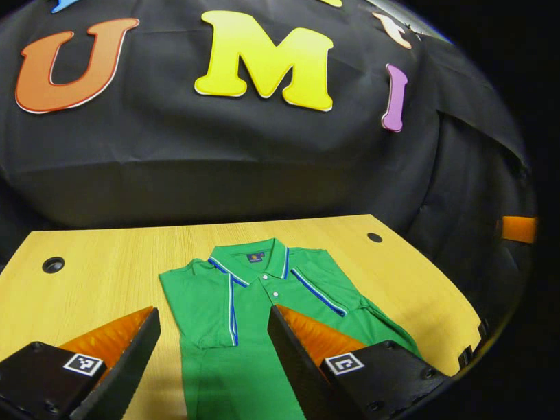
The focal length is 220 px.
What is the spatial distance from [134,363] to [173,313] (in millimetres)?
217

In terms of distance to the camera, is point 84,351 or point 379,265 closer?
point 84,351

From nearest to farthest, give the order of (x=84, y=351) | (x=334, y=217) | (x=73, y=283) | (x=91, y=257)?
1. (x=84, y=351)
2. (x=73, y=283)
3. (x=91, y=257)
4. (x=334, y=217)

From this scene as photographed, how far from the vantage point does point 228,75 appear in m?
0.363

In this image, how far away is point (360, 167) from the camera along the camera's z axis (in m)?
0.621

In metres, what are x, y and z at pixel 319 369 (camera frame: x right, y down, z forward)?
(0.023, 0.074, 0.069)

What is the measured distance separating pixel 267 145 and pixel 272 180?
0.097 meters

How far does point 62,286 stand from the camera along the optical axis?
0.201 m

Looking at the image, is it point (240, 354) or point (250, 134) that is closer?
point (240, 354)

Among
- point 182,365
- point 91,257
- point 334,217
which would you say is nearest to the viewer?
point 182,365

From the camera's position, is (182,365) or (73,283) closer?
(182,365)

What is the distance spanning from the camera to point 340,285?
0.375 meters

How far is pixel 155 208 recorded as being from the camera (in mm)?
421

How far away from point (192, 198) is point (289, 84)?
37.1 cm

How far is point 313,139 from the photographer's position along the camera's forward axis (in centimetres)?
51.0

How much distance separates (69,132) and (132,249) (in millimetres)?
311

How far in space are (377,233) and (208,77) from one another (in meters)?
0.640

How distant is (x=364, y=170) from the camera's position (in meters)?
0.629

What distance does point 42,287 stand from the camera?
0.567 feet

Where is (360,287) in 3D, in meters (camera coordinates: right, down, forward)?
(0.167, 0.164, 0.388)

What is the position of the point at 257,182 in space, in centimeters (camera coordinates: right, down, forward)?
(-5.0, -7.3, 50.1)

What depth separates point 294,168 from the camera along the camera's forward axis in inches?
20.68

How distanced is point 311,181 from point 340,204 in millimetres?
151
